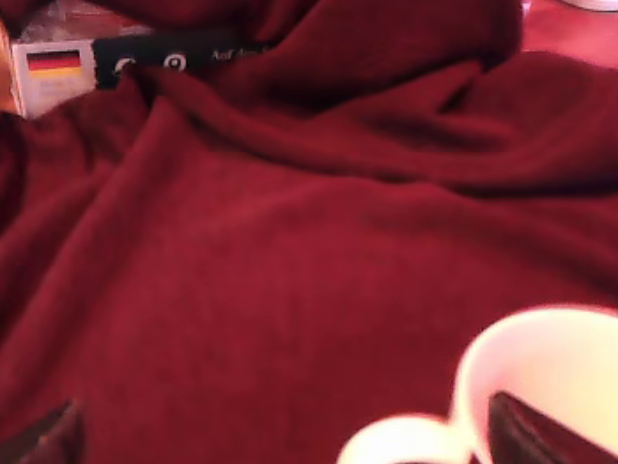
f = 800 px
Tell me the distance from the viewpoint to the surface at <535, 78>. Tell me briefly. 445 millimeters from the camera.
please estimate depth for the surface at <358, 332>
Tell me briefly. 339 millimeters from the camera.
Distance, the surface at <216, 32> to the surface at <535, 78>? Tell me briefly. Best guess: 174 millimeters.
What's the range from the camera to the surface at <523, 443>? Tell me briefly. The depth is 112 millimeters.
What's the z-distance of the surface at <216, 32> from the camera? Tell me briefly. Maybe 426 millimeters.
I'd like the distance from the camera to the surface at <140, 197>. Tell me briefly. The camera is 380 millimeters from the surface at <140, 197>.
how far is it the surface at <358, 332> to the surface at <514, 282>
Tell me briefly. I get 83 millimeters.
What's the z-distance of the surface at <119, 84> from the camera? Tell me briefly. The surface at <119, 84> sits about 421 millimeters away.
